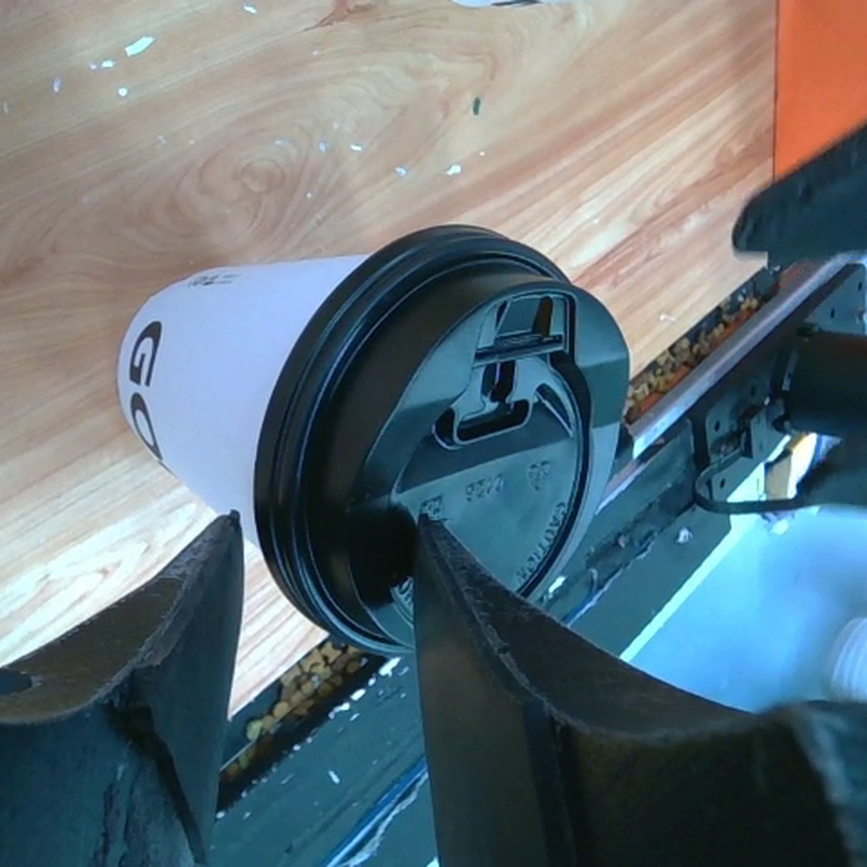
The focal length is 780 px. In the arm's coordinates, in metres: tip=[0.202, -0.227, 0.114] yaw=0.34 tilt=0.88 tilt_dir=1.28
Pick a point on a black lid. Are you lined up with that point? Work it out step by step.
Black lid: at (445, 414)
Where the gripper would land if lowered straight down: (326, 532)
Gap right in the image: about 0.016 m
Gap up in the image: about 0.024 m
Image right, in the arm's axes = (cos(yaw), sin(yaw)) = (cos(0.34), sin(0.34)) = (0.943, 0.333)
Image up, in the arm's axes = (-sin(yaw), cos(yaw)) = (-0.333, 0.943)
Move = gap right * image right + gap up * image up = 0.016 * (0.943, 0.333) + 0.024 * (-0.333, 0.943) = (0.007, 0.028) m
Target = tip + move = (0.202, -0.227) + (0.007, 0.028) = (0.209, -0.199) m
Length of the move = sqrt(0.007^2 + 0.028^2) = 0.029 m
Lined up (within 0.02 m)? 0.029 >= 0.02, so no
